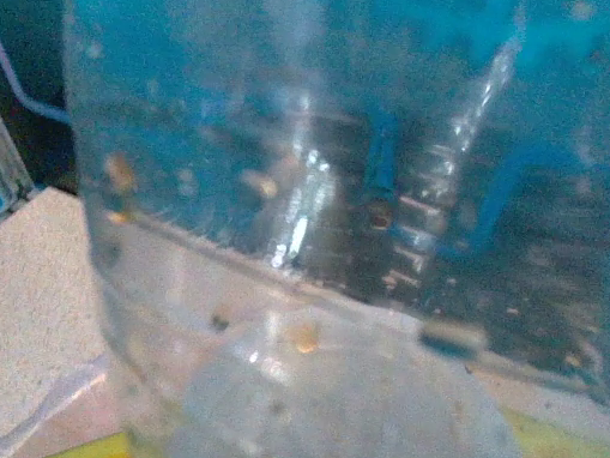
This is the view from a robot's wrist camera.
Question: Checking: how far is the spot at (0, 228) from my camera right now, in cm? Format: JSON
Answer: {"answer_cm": 66.6}

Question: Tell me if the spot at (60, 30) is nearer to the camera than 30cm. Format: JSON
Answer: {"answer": false}

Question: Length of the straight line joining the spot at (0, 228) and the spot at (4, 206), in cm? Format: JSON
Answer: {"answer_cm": 8.0}

